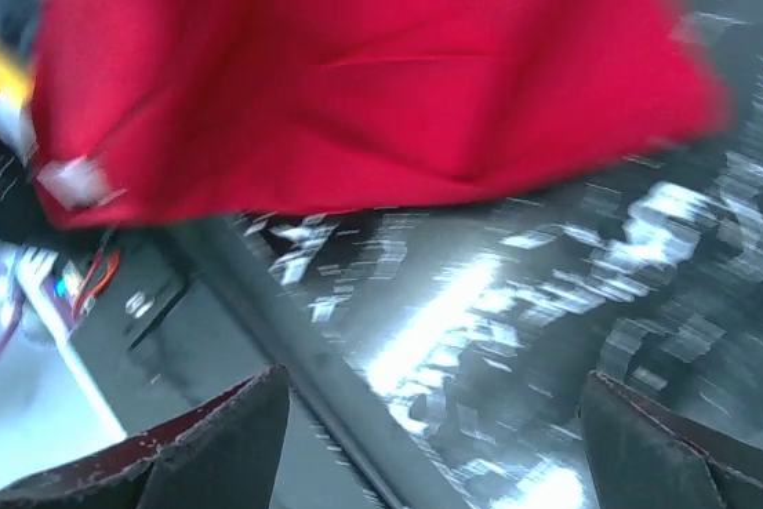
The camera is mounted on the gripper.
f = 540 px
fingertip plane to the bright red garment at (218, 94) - 0.173 metres
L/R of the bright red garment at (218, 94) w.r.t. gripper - Left
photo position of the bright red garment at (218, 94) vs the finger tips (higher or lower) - Higher
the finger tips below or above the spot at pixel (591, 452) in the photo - Above
